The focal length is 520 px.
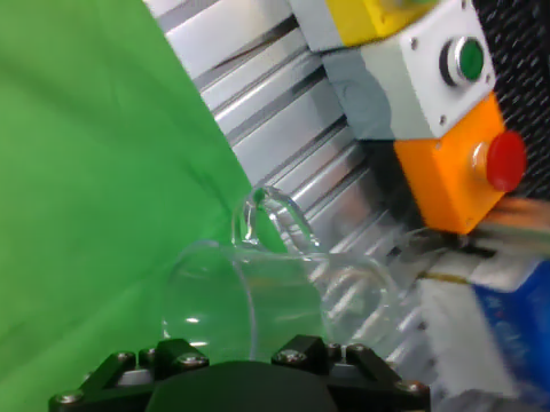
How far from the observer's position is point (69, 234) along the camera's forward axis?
27.0 centimetres

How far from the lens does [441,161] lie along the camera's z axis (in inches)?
13.81

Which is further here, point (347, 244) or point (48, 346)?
point (347, 244)

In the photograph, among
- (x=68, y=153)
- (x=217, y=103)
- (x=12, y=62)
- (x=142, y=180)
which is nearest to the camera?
(x=12, y=62)

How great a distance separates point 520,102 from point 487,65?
15.3cm

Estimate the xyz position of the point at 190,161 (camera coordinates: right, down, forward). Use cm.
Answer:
(-5.0, -2.6, 30.7)

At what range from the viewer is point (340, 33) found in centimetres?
32.8

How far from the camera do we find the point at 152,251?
300mm

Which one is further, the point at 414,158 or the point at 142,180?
the point at 414,158

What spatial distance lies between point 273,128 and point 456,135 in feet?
0.405

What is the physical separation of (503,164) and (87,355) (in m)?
0.289

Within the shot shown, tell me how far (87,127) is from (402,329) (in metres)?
0.316

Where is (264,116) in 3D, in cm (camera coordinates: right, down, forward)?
(-0.7, -5.9, 34.1)

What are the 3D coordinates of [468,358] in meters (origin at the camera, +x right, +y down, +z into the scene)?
(0.168, 0.133, 0.464)

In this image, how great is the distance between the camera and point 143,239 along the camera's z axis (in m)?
0.296

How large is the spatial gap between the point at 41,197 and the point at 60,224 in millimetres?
17

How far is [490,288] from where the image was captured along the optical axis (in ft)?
1.311

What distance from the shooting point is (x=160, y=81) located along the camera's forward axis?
0.945ft

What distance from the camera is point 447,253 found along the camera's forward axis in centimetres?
45.1

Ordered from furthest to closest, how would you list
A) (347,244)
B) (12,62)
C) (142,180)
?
(347,244)
(142,180)
(12,62)

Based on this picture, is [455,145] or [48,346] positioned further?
[455,145]

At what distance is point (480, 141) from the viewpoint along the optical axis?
1.211 feet

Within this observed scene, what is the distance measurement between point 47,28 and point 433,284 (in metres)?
0.345
